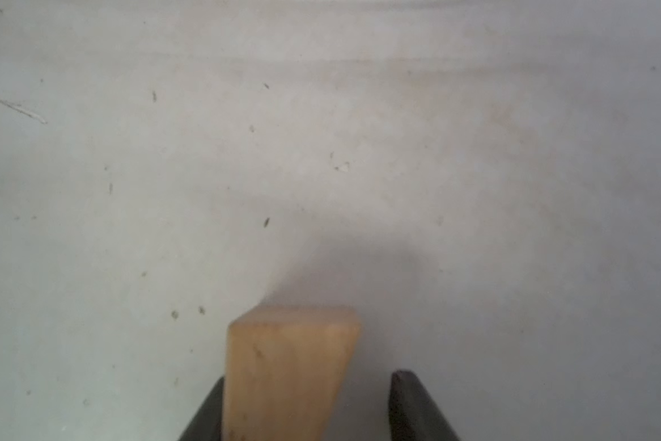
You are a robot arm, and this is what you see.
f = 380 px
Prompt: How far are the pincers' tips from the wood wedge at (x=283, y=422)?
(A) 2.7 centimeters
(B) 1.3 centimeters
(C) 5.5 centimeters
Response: A

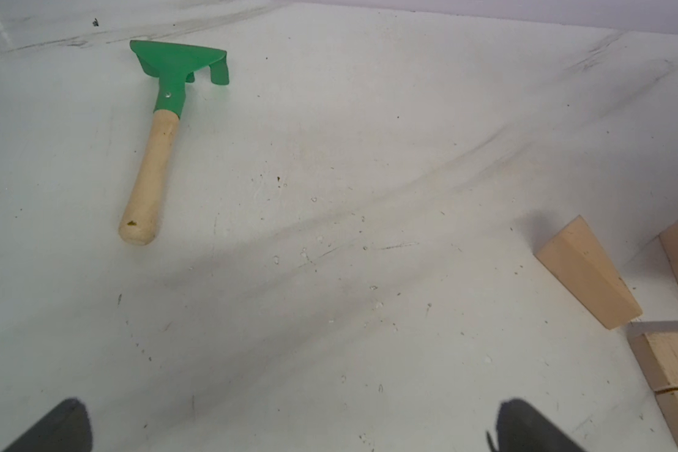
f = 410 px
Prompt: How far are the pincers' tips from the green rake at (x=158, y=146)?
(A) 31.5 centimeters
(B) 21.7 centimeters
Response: B

